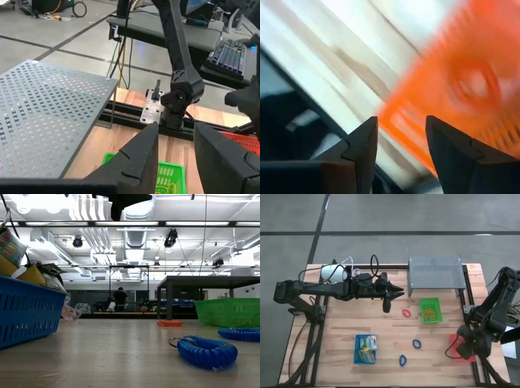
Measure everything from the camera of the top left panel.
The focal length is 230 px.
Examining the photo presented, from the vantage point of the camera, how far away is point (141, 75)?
2.676 m

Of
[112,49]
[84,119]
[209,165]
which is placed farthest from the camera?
[112,49]

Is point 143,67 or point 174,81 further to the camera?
point 143,67

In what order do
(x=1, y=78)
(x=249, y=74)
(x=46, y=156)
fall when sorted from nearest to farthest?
(x=46, y=156) < (x=1, y=78) < (x=249, y=74)

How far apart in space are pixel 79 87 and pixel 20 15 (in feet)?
13.225

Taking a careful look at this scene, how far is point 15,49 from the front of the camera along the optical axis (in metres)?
2.834

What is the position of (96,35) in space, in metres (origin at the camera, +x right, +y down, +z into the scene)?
(-0.501, -0.965, 3.583)

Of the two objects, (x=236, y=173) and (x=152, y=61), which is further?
(x=152, y=61)

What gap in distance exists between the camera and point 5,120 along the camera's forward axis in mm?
364

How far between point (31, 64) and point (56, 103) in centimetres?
16.0

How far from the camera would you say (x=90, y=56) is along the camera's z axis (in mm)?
2924

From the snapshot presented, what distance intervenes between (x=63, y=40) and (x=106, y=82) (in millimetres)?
2968

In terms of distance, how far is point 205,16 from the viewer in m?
1.058

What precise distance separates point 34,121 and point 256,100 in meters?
0.384

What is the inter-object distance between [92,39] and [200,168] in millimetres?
3484

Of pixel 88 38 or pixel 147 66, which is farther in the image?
pixel 88 38

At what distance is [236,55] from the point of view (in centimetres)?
92.6

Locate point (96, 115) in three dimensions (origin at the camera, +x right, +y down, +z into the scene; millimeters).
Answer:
(-55, 32, 403)

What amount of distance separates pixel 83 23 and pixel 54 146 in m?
3.940

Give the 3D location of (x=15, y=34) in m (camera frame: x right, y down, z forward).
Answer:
(-1.521, -0.846, 3.211)

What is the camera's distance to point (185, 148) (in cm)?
55.0

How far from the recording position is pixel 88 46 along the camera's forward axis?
3171mm

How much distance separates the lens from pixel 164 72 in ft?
9.258
